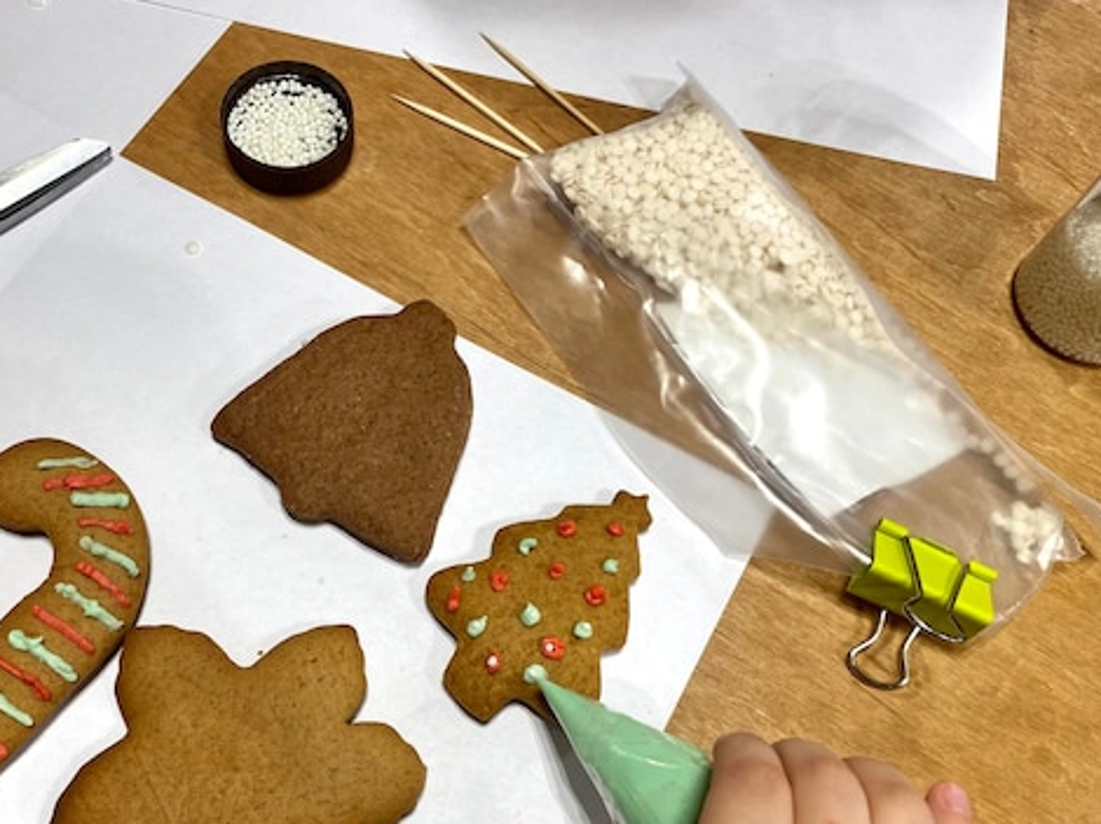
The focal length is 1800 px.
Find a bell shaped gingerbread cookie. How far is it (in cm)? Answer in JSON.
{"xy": [361, 427], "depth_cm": 41.6}
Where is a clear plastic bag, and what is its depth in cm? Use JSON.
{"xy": [760, 359], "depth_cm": 42.9}
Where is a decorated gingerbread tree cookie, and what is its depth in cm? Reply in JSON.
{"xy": [539, 605], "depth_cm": 39.8}
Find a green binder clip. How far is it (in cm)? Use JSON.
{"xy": [919, 595], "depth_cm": 39.6}
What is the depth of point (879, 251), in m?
0.448
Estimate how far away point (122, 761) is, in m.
0.385
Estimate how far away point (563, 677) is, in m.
0.394
